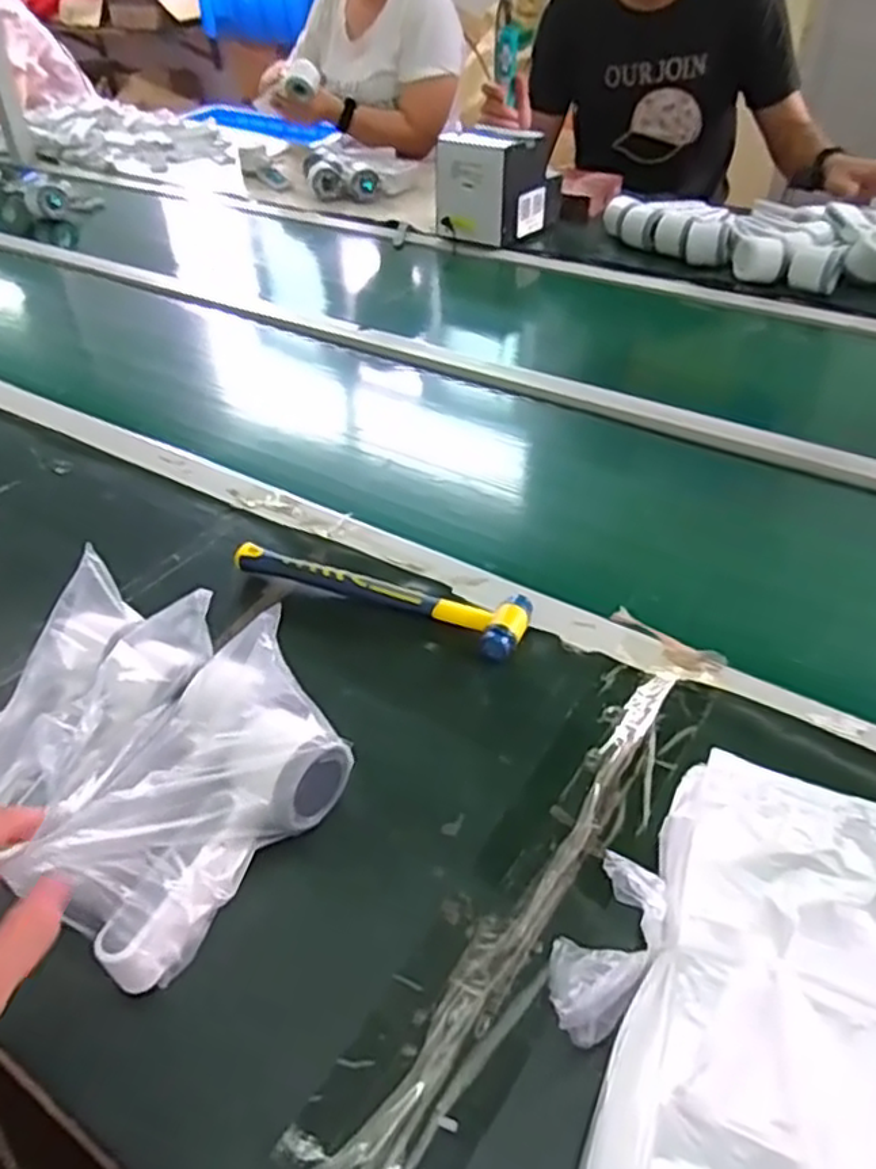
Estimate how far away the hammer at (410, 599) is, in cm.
64.8
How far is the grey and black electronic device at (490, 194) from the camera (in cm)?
128.7
